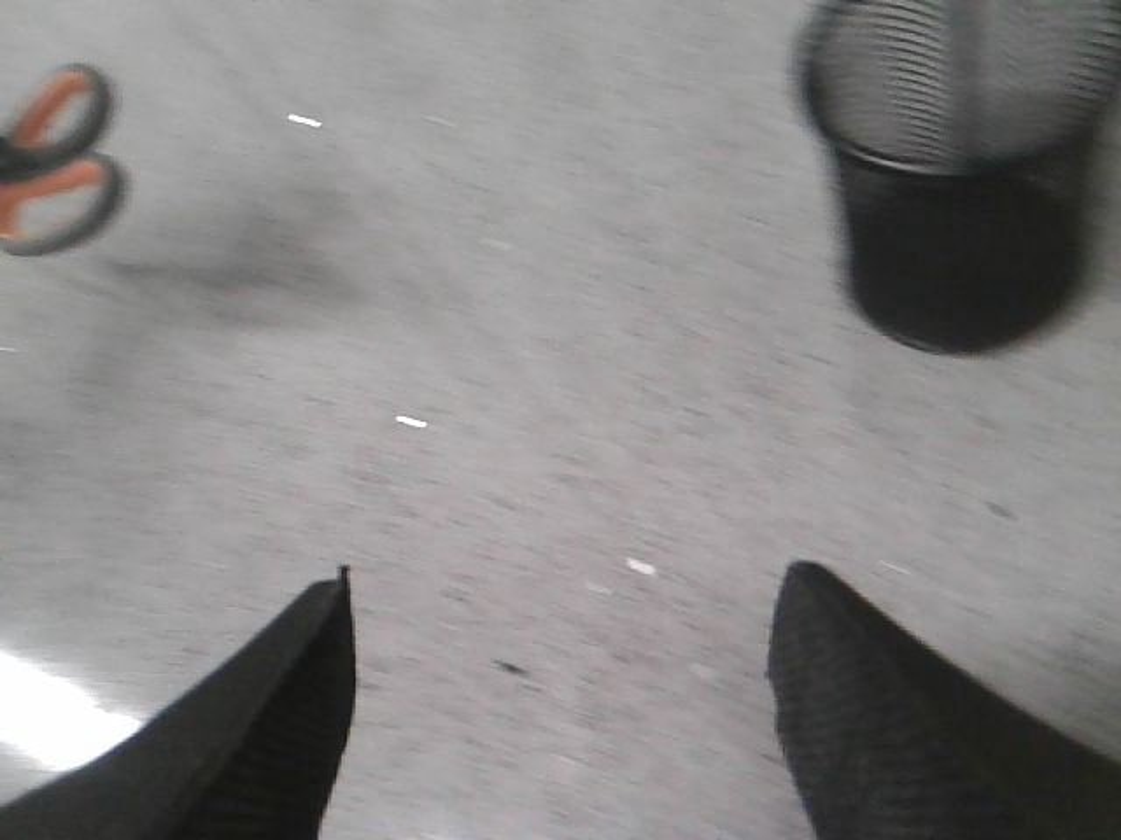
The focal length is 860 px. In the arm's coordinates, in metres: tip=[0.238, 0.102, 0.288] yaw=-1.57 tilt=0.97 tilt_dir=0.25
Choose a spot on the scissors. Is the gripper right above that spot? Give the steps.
Scissors: at (44, 165)
Spot straight below the gripper: (773, 798)
Offset right in the picture ≈ -0.241 m
Offset up in the picture ≈ 0.242 m
Picture right, in the arm's axes = (cos(yaw), sin(yaw)) = (cos(-1.57), sin(-1.57)) = (0.001, -1.000)
Picture up, in the arm's axes = (-sin(yaw), cos(yaw)) = (1.000, 0.001)
Move = offset right × picture right + offset up × picture up = -0.241 × (0.001, -1.000) + 0.242 × (1.000, 0.001) = (0.242, 0.241) m
Goal = tip + move = (0.238, 0.102) + (0.242, 0.241) = (0.480, 0.343) m
Length of the move = √(0.242² + 0.241²) = 0.342 m
Lined up (within 0.02 m)? 0.342 ≥ 0.02, so no
